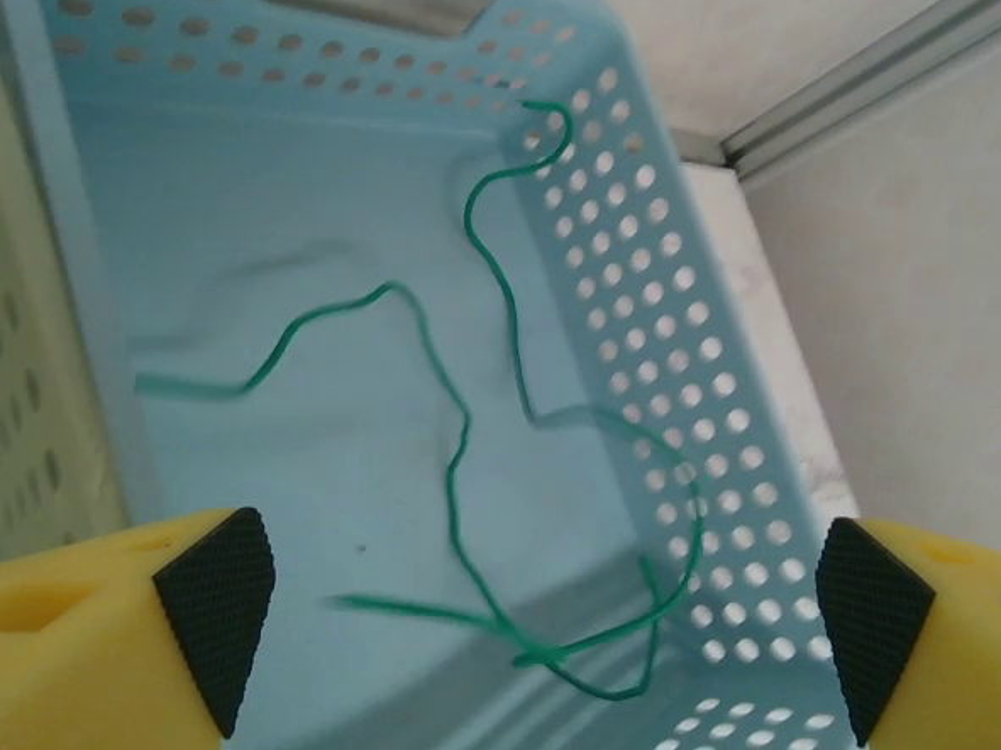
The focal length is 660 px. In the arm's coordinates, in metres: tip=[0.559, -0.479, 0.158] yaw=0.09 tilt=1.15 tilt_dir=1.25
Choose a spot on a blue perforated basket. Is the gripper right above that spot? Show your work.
Blue perforated basket: pixel (243, 176)
Spot straight below the gripper: (243, 610)
Error right in the picture ≈ -0.031 m
Error up in the picture ≈ 0.134 m
Picture right, in the arm's axes = (cos(yaw), sin(yaw)) = (cos(0.09), sin(0.09)) = (0.996, 0.090)
Picture up, in the arm's axes = (-sin(yaw), cos(yaw)) = (-0.090, 0.996)
Move = error right × picture right + error up × picture up = -0.031 × (0.996, 0.090) + 0.134 × (-0.090, 0.996) = (-0.043, 0.131) m
New position = tip + move = (0.559, -0.479) + (-0.043, 0.131) = (0.516, -0.348) m
Distance to move = √((-0.043)² + 0.131²) = 0.138 m
Lined up (within 0.02 m)? 0.138 ≥ 0.02, so no
